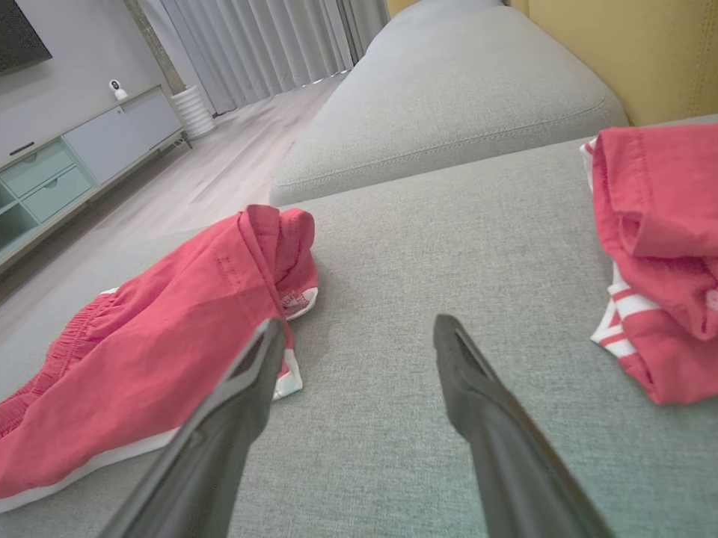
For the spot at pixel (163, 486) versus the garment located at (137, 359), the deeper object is the garment located at (137, 359).
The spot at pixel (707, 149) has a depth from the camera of 0.17 metres.
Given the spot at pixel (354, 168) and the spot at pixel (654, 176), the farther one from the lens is the spot at pixel (354, 168).
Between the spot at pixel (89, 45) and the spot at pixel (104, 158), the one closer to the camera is the spot at pixel (104, 158).
